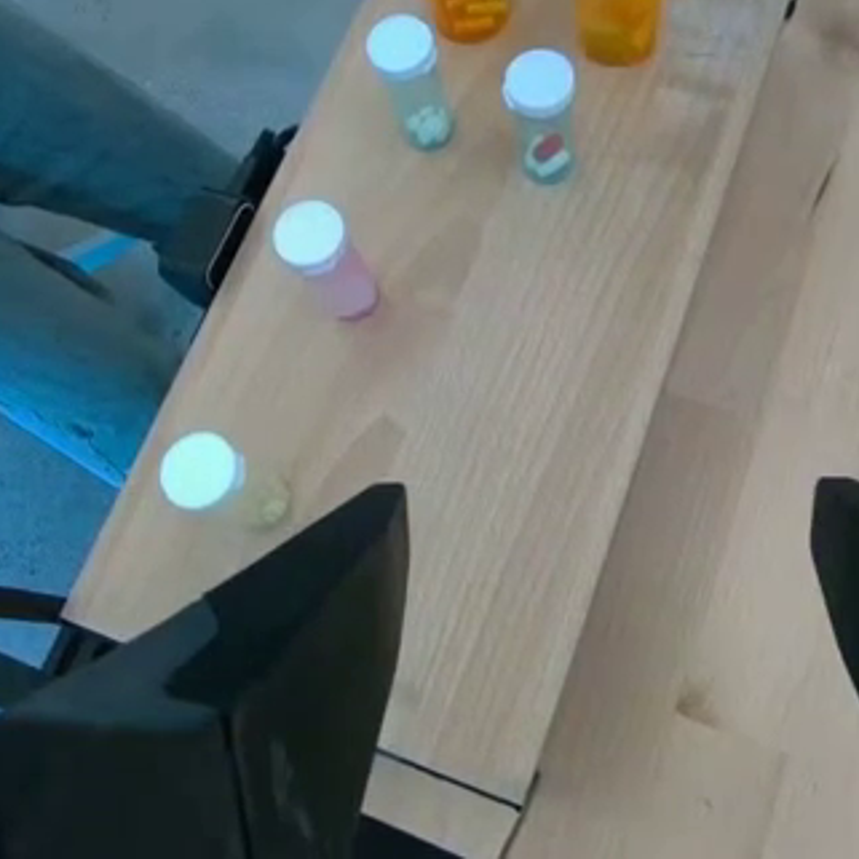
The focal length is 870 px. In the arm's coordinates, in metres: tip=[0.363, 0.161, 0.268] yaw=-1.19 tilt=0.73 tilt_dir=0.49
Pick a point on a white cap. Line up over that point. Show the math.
White cap: at (202, 461)
Where the gripper would land: (636, 644)
Error right in the image ≈ -0.144 m
Error up in the image ≈ 0.054 m
Image right, in the arm's axes = (cos(yaw), sin(yaw)) = (cos(-1.19), sin(-1.19)) = (0.372, -0.928)
Image up, in the arm's axes = (-sin(yaw), cos(yaw)) = (0.928, 0.372)
Move = error right × image right + error up × image up = -0.144 × (0.372, -0.928) + 0.054 × (0.928, 0.372) = (-0.003, 0.154) m
Goal = tip + move = (0.363, 0.161) + (-0.003, 0.154) = (0.360, 0.315) m
Distance to move = √((-0.003)² + 0.154²) = 0.154 m
Lined up already (within 0.02 m)? 0.154 ≥ 0.02, so no
